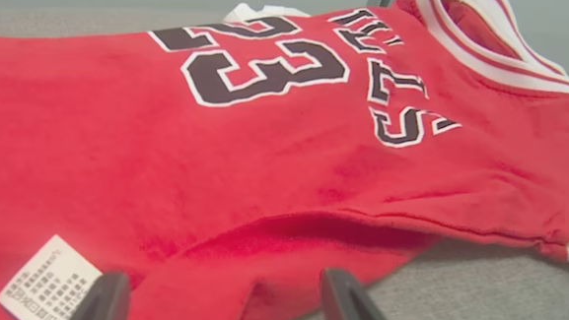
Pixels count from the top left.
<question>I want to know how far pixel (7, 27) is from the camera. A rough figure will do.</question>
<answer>12 in</answer>
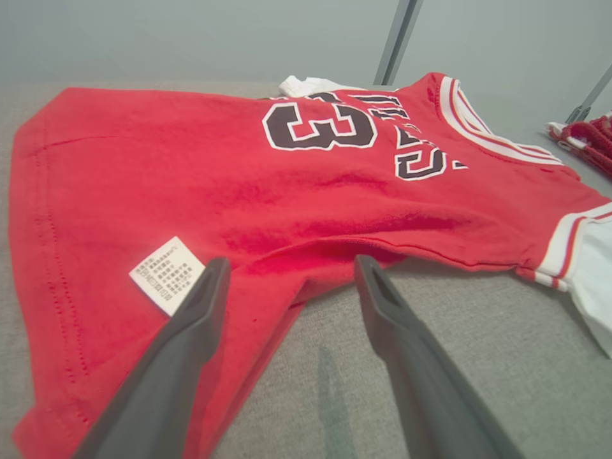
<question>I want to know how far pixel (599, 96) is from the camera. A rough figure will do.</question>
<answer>44 in</answer>
